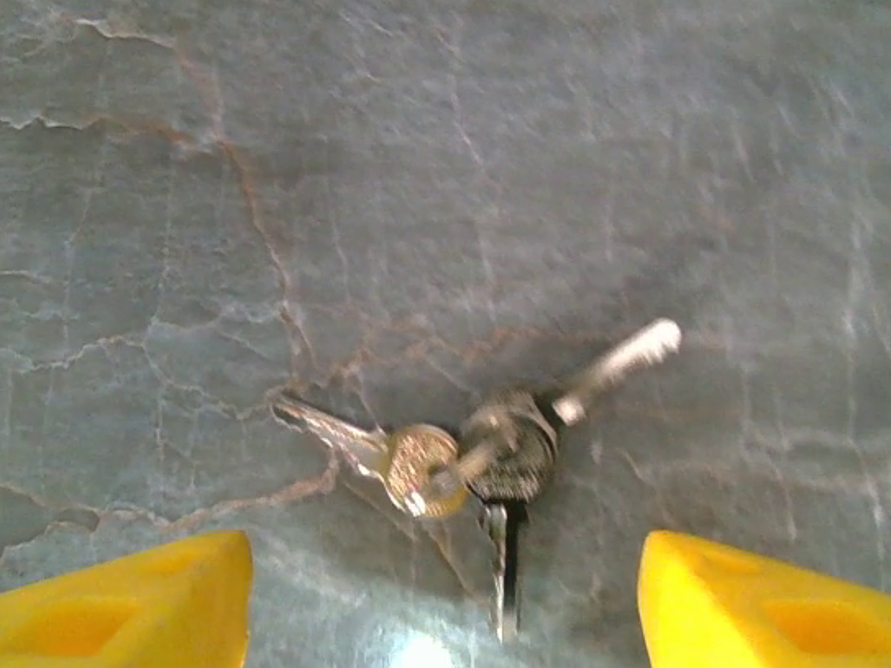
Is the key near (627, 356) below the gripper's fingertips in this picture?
no

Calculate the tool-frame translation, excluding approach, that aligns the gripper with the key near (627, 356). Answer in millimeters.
29 mm to the right and 21 mm up

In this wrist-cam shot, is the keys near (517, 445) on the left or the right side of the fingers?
right

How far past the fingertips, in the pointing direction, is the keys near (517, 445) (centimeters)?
1.8 cm

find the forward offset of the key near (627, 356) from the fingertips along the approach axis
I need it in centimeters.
2.3 cm

